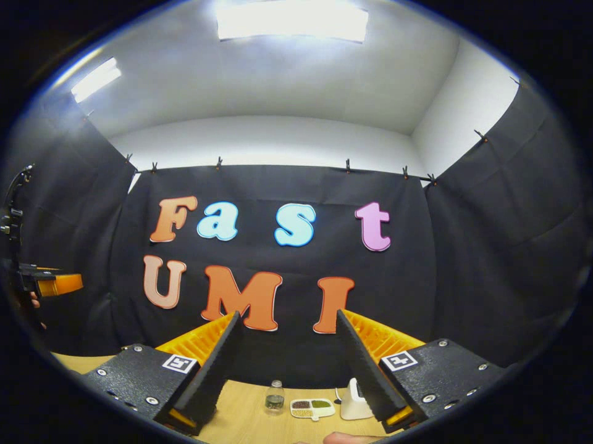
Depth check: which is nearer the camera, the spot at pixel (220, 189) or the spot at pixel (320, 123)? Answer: The spot at pixel (220, 189)
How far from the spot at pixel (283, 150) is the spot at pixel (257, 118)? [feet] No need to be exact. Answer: 2 feet
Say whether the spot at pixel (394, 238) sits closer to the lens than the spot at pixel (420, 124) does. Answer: Yes
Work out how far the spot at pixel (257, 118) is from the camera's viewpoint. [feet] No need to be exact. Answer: 6 feet
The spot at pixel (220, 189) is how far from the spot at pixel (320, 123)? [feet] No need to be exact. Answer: 5 feet
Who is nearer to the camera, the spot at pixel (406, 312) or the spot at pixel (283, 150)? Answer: The spot at pixel (406, 312)
